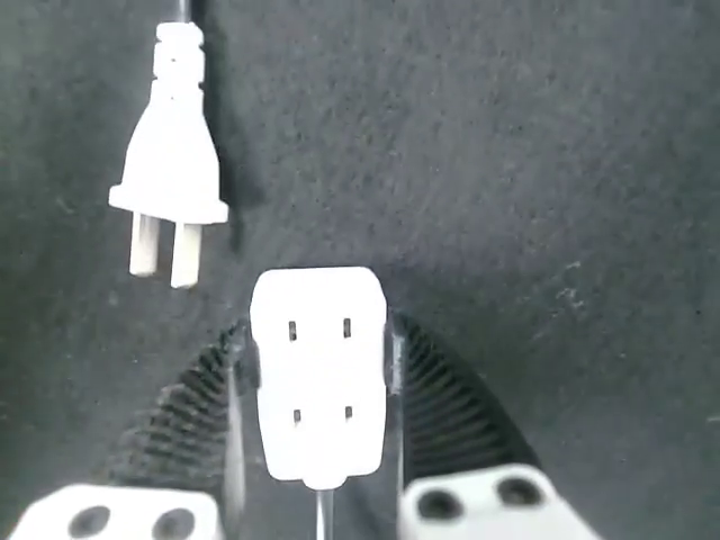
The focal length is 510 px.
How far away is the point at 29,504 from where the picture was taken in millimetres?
147

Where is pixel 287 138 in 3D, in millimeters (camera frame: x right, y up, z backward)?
(-14, 26, -108)

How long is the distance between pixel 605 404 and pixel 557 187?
5.8cm

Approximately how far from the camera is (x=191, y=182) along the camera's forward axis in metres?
0.102

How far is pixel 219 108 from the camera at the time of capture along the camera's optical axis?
4.20 inches

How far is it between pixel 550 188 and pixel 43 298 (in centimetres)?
12.1

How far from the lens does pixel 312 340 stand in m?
0.118

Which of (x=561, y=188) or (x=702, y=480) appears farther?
(x=702, y=480)

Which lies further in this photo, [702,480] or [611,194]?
[702,480]

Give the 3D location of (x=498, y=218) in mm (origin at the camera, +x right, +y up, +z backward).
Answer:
(32, 10, -113)

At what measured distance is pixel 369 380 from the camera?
12.2cm

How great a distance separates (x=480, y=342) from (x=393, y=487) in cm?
5.0

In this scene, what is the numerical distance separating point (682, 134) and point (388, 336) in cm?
7.5

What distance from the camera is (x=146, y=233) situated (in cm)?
11.4

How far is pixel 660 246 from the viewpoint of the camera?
0.372 feet

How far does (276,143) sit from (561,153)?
60mm

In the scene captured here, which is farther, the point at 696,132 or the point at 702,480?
the point at 702,480

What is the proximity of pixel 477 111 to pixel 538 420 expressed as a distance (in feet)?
0.257

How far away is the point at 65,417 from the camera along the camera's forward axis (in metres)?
0.136

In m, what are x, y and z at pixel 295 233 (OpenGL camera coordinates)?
(-0.013, 0.007, -0.116)

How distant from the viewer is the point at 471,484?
0.078 m
